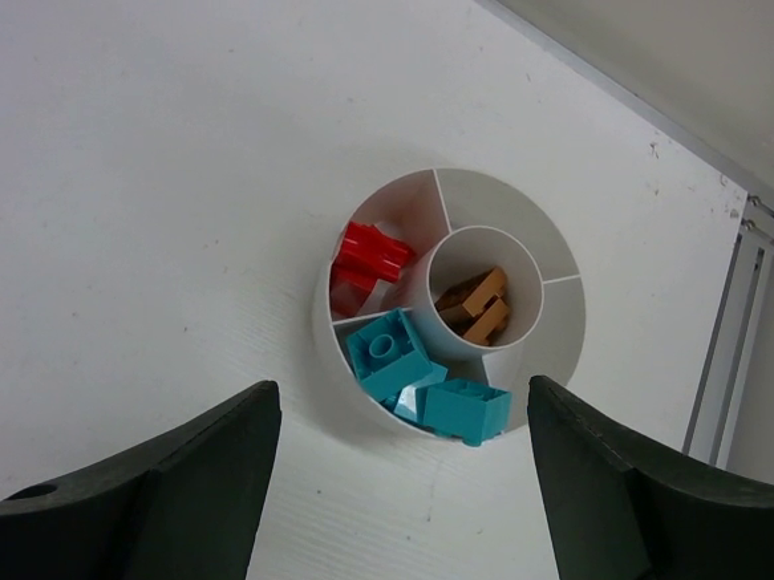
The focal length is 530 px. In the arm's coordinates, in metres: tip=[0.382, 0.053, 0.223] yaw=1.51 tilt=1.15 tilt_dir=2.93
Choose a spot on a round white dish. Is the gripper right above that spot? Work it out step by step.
Round white dish: pixel (337, 359)
Going straight down, the gripper lands at: (316, 428)
Error right in the image ~ -0.002 m
Error up in the image ~ 0.029 m
Image right, in the arm's axes = (cos(yaw), sin(yaw)) = (cos(1.51), sin(1.51)) = (0.061, 0.998)
Image up, in the arm's axes = (-sin(yaw), cos(yaw)) = (-0.998, 0.061)
Move = error right * image right + error up * image up = -0.002 * (0.061, 0.998) + 0.029 * (-0.998, 0.061) = (-0.029, 0.000) m
Goal = tip + move = (0.382, 0.053) + (-0.029, 0.000) = (0.353, 0.053) m
Length of the move = sqrt((-0.029)**2 + 0.000**2) = 0.029 m
Lined up (within 0.02 m)? 0.029 >= 0.02, so no
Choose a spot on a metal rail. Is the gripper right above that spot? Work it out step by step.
Metal rail: pixel (725, 359)
Going straight down, the gripper lands at: (316, 428)
Error right in the image ~ 0.365 m
Error up in the image ~ 0.066 m
Image right, in the arm's axes = (cos(yaw), sin(yaw)) = (cos(1.51), sin(1.51)) = (0.061, 0.998)
Image up, in the arm's axes = (-sin(yaw), cos(yaw)) = (-0.998, 0.061)
Move = error right * image right + error up * image up = 0.365 * (0.061, 0.998) + 0.066 * (-0.998, 0.061) = (-0.044, 0.368) m
Goal = tip + move = (0.382, 0.053) + (-0.044, 0.368) = (0.338, 0.421) m
Length of the move = sqrt((-0.044)**2 + 0.368**2) = 0.371 m
Lined up (within 0.02 m)? 0.371 >= 0.02, so no
